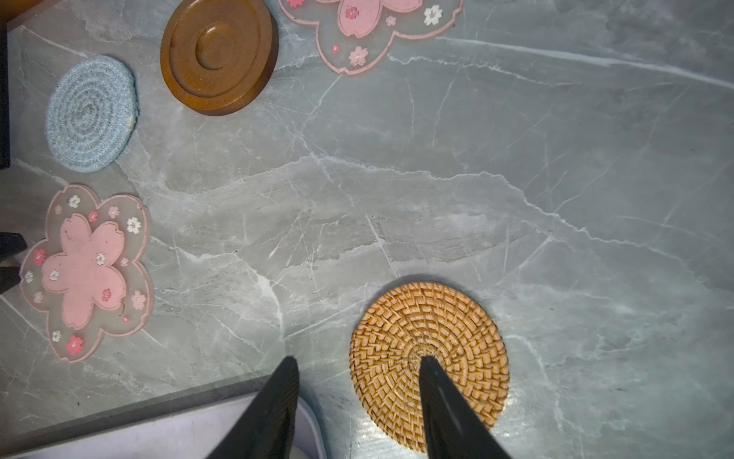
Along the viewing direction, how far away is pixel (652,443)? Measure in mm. 160 mm
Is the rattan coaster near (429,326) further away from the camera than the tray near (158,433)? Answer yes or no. No
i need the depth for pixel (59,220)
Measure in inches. 10.1 in
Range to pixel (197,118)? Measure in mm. 235 mm
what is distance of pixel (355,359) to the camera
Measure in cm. 19.1 cm
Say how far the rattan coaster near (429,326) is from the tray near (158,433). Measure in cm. 24.2 cm
